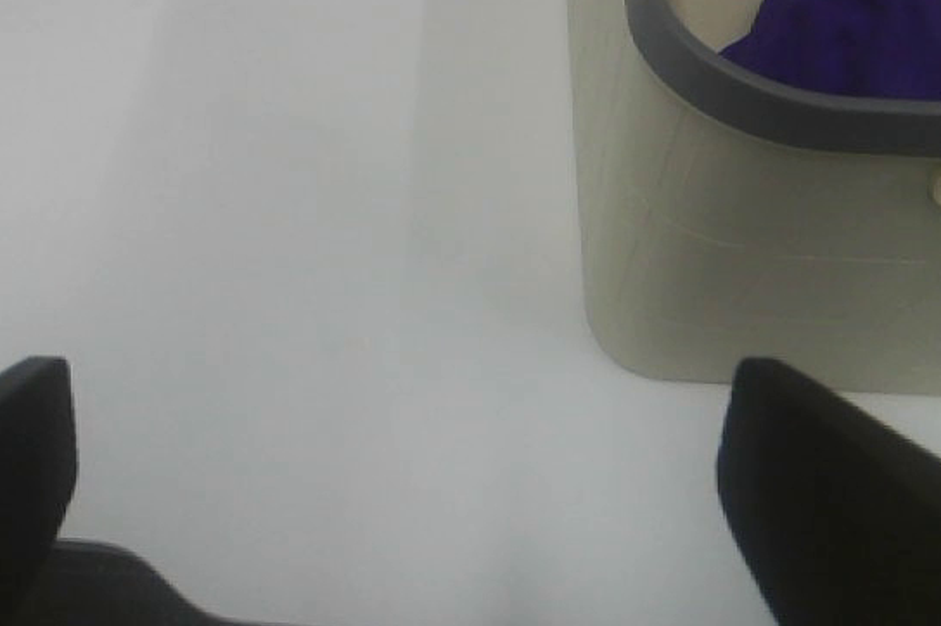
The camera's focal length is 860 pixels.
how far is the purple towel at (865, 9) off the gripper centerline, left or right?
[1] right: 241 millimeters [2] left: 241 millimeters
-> 1
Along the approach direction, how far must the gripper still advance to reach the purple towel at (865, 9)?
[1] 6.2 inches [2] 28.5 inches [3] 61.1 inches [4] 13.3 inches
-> 4
